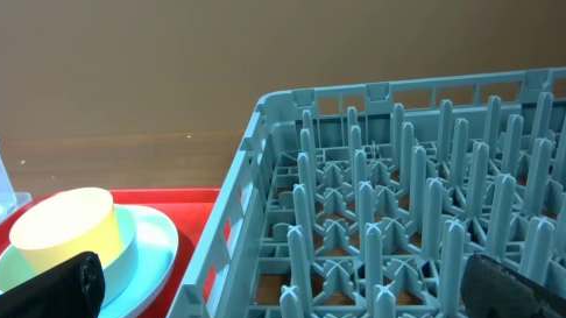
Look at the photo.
Once the photo is flipped left to right, which side of the frame holds the light-blue bowl seen at <13, 271>, right or left? Return JSON.
Answer: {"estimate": "right"}
Suppose the yellow cup is slid to the right in the camera's view while the gripper stays still. Relative to the gripper, is the yellow cup moving toward it or away from it? Return JSON.
Answer: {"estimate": "toward it"}
A person stands in front of the camera, facing it. Which of their hands, left or right, is nearer to the red tray seen at <186, 204>? Return JSON.
Answer: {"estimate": "right"}
Using clock directions with 12 straight ahead, is the yellow cup nearer 9 o'clock or 3 o'clock for someone behind the camera facing the same way? Return JSON.
Answer: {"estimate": "9 o'clock"}
